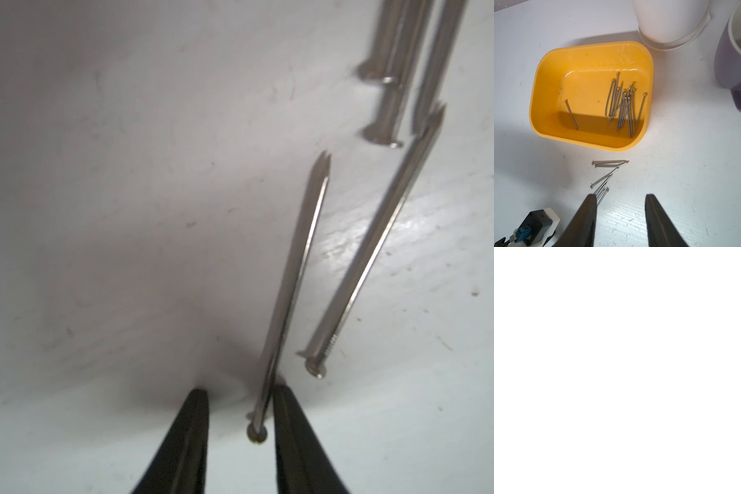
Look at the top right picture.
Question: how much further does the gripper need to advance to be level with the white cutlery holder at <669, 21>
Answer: 16.9 centimetres

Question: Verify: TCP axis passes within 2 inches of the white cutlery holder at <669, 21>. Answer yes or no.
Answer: No

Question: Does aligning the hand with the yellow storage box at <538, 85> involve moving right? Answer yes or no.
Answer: No

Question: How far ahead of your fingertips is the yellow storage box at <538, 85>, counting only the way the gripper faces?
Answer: 22.7 centimetres

